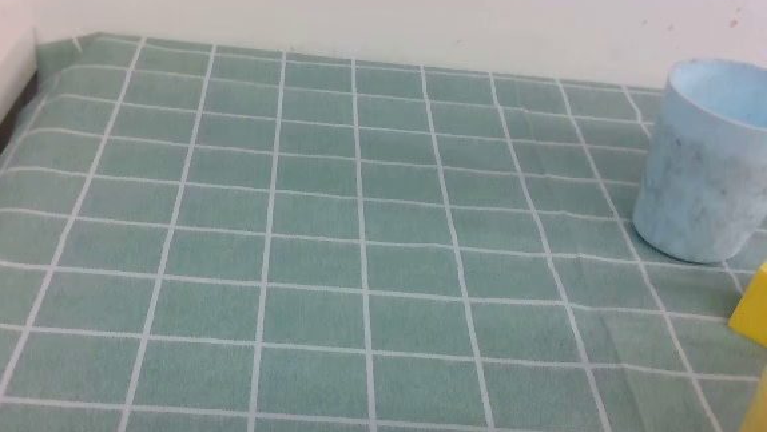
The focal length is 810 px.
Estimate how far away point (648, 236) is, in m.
0.430
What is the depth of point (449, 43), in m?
0.568
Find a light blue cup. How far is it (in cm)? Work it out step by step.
Location: (700, 209)
Edges: (689, 259), (737, 61)
Size in the image = √((737 - 689)² + (259 - 61)²) = 204 px
Physical size ≈ 10.0 cm
Distance from the camera = focal length · physical size / size in the image = 810 · 10.0 / 204 = 39.7 cm
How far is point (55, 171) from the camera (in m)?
0.423
